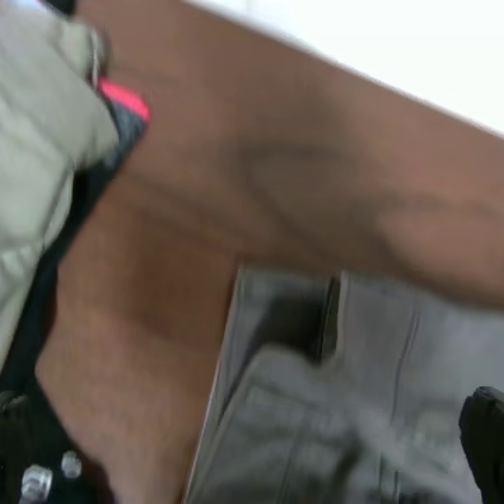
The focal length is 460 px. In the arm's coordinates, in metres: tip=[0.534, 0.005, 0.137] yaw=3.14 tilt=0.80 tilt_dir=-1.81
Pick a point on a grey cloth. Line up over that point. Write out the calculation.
Grey cloth: at (332, 429)
Where the gripper would land: (181, 404)
Offset right in the image ≈ 0.077 m
Offset up in the image ≈ -0.011 m
Image right, in the arm's axes = (cos(yaw), sin(yaw)) = (cos(3.14), sin(3.14)) = (-1.000, 0.002)
Image up, in the arm's axes = (-sin(yaw), cos(yaw)) = (-0.002, -1.000)
Move = offset right * image right + offset up * image up = 0.077 * (-1.000, 0.002) + (-0.011) * (-0.002, -1.000) = (-0.077, 0.011) m
Goal = tip + move = (0.534, 0.005) + (-0.077, 0.011) = (0.457, 0.016) m
Distance to move = sqrt((-0.077)^2 + 0.011^2) = 0.078 m
Lined up before moving (within 0.02 m)? 0.078 >= 0.02, so no
